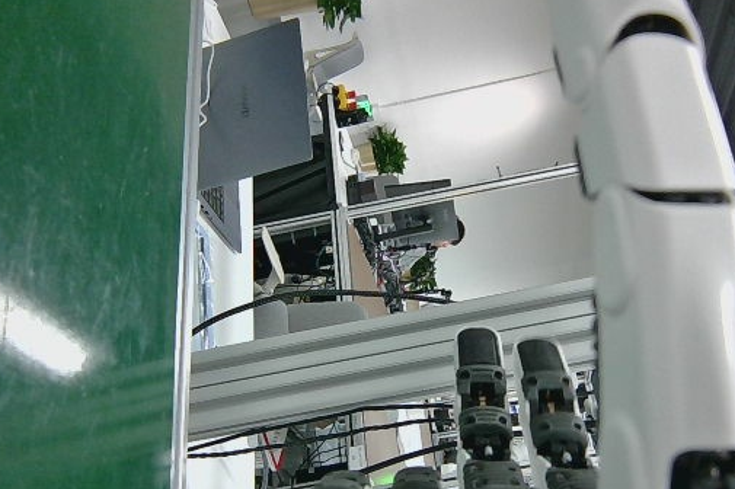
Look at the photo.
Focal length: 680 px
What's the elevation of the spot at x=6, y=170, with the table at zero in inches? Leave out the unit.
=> 0.0
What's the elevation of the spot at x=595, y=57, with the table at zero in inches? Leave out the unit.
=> 6.6
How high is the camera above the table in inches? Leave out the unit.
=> 5.7
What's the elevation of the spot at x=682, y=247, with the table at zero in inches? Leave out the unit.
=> 6.7
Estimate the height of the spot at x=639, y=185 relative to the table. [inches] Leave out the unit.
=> 6.6
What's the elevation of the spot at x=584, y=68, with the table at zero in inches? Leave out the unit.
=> 6.6
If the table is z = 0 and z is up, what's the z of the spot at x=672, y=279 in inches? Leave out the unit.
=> 6.6
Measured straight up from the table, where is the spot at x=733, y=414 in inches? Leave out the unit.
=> 6.7
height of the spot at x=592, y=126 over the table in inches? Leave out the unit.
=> 6.5
